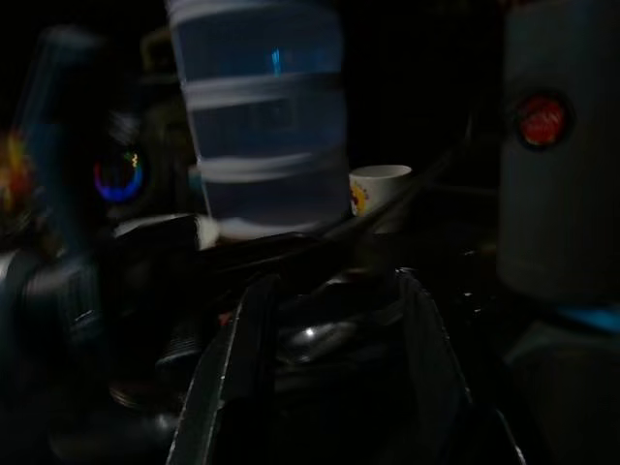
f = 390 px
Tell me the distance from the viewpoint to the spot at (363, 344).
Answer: ~30.4 cm
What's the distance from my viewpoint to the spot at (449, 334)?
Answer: ~7.7 cm
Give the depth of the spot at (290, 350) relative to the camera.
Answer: ~30.3 cm
